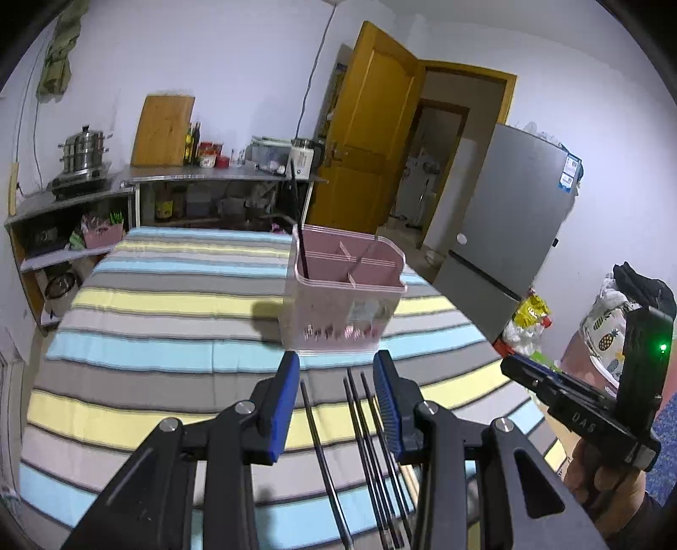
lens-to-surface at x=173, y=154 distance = 112.6 centimetres
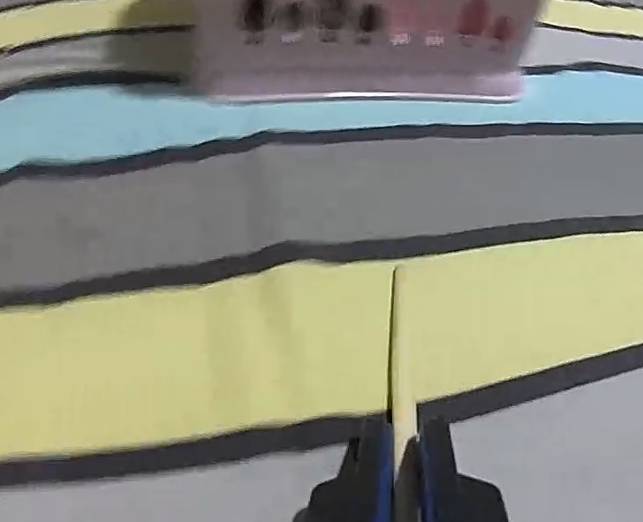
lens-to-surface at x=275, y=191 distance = 17.2 centimetres
